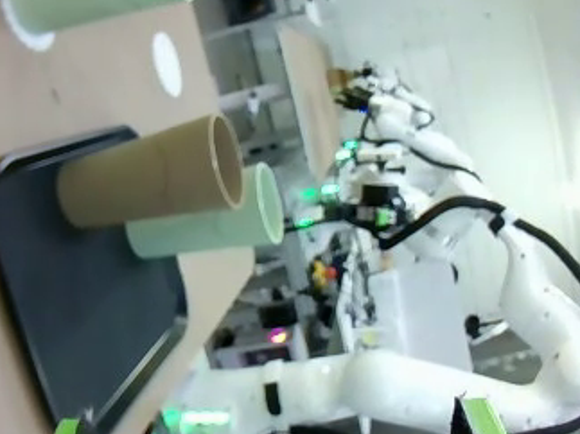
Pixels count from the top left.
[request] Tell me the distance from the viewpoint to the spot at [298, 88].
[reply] 235.1 centimetres
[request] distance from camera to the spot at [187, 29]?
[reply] 108.1 centimetres
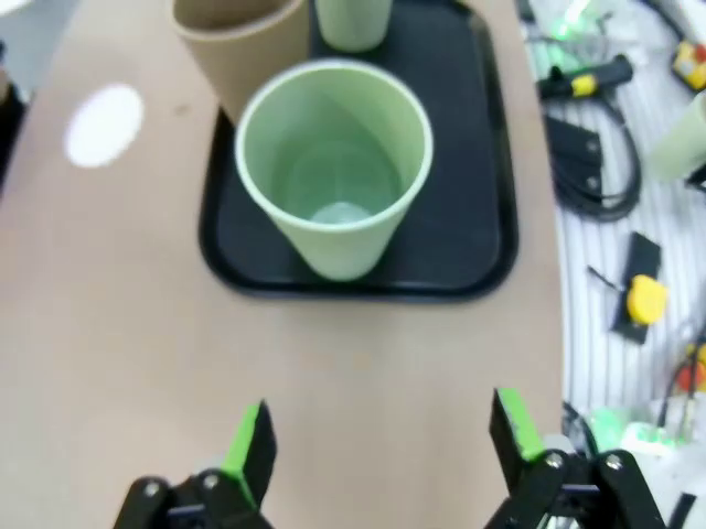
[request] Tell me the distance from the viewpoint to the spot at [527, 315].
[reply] 31.5 centimetres
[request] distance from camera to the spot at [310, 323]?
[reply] 31.4 centimetres
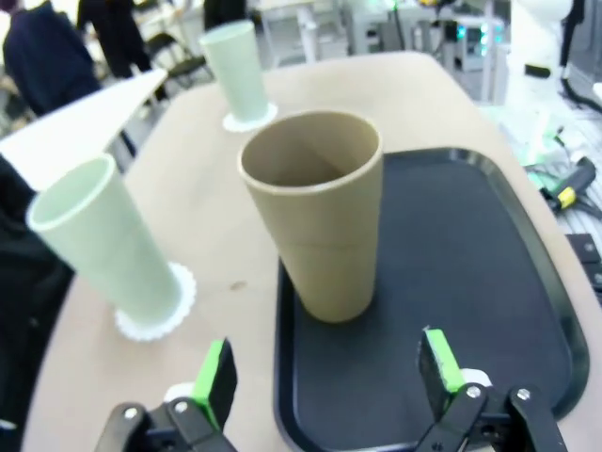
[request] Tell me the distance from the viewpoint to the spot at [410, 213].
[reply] 35.6 centimetres
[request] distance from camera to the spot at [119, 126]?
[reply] 73.7 centimetres
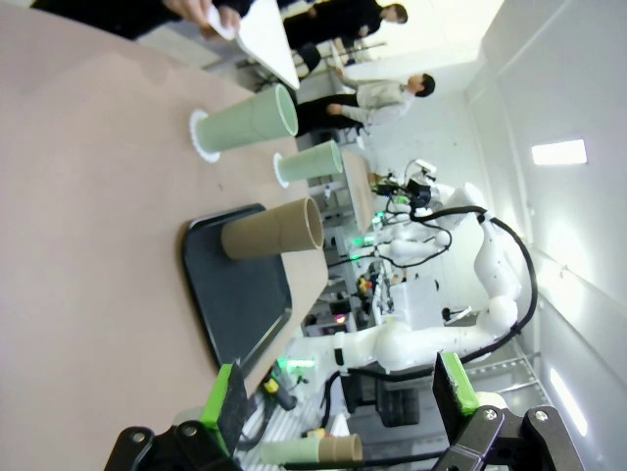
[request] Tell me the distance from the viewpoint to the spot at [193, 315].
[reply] 48.5 centimetres
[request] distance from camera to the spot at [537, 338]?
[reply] 368.4 centimetres
